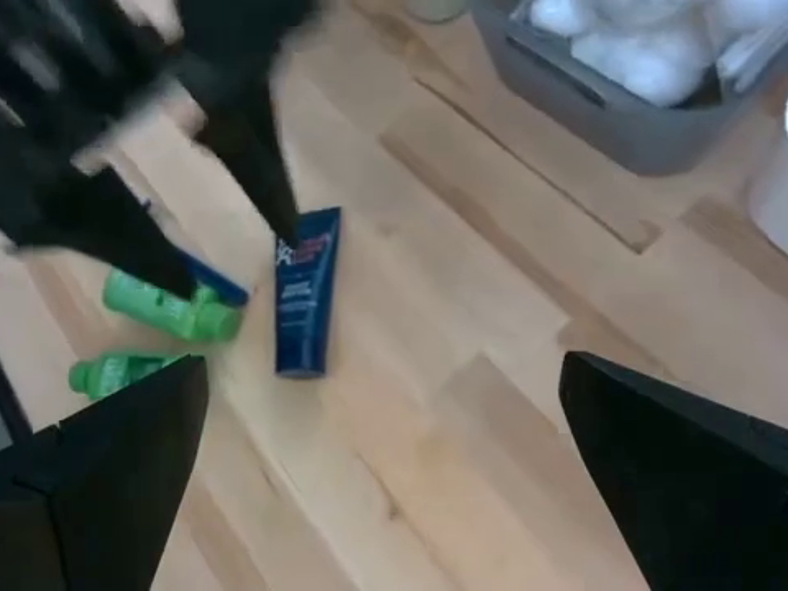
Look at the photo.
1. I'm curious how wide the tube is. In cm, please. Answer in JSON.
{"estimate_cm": 3}
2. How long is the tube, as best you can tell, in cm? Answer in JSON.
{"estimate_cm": 10}
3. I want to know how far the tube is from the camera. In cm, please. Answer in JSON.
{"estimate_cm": 30}
